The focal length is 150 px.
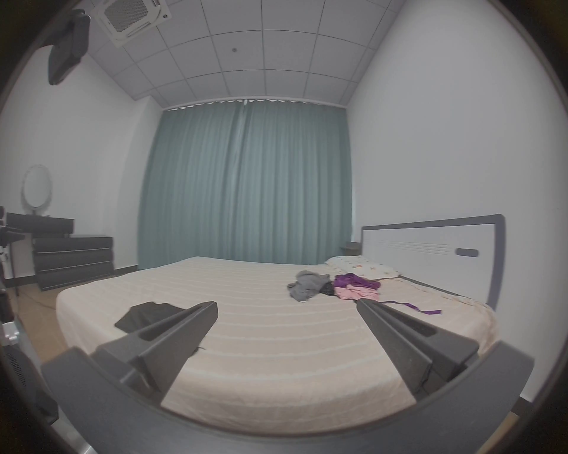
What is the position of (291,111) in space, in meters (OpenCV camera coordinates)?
(0.121, -1.803, 2.051)

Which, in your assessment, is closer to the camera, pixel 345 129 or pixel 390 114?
pixel 390 114

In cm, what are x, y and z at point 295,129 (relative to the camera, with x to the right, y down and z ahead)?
(17.2, -144.6, 203.7)

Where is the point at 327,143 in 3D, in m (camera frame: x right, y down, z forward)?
(0.641, -1.229, 2.045)

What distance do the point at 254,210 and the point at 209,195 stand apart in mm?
682

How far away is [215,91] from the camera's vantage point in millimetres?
1823

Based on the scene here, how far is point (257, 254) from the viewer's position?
6.455 ft

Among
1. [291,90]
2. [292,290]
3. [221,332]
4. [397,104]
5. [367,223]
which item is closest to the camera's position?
[221,332]

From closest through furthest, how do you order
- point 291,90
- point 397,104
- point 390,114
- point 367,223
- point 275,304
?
point 275,304 → point 397,104 → point 390,114 → point 367,223 → point 291,90

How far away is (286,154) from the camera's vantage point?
2.016 m

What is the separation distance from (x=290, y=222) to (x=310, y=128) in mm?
1454

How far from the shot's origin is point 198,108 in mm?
2010

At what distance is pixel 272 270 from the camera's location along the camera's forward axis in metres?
1.337

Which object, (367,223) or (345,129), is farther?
(345,129)

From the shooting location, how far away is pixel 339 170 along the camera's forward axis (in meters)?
2.036

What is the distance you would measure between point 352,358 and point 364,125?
7.449 ft

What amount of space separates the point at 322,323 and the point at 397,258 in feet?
3.201

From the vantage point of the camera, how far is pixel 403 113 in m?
0.910

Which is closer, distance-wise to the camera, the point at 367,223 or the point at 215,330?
the point at 215,330

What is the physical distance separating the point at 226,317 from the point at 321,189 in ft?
6.157

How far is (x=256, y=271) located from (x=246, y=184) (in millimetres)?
1220

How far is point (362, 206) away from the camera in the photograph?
5.798 ft

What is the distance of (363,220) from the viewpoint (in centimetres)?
172.2
